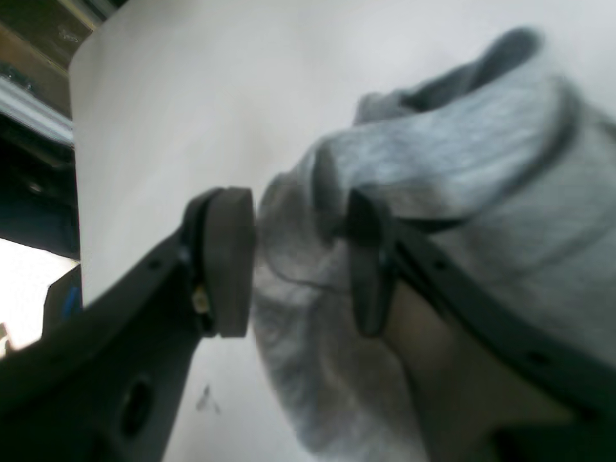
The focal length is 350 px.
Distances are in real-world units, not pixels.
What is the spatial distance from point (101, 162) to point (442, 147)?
33.3 centimetres

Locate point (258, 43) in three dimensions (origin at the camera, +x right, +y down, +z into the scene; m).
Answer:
(-0.044, -0.167, 0.312)

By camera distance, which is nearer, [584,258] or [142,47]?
[584,258]

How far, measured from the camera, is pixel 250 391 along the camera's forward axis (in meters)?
0.196

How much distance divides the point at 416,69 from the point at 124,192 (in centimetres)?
26.2

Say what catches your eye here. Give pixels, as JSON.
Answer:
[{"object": "T-shirt", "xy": [463, 212]}]

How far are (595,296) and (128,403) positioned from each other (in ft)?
0.496

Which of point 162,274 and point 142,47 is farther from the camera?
point 142,47

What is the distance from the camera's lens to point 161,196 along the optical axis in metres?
0.293

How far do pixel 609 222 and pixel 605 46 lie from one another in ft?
0.386

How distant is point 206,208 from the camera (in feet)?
0.305

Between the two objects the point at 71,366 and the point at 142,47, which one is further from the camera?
the point at 142,47

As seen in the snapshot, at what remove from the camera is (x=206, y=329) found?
97 millimetres

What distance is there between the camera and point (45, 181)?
2.527ft

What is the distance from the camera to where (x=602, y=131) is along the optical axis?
0.164 meters

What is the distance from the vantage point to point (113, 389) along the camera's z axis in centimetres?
6.0

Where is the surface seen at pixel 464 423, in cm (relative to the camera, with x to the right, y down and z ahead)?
(2.9, 3.6, 6.6)

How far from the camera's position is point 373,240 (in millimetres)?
95
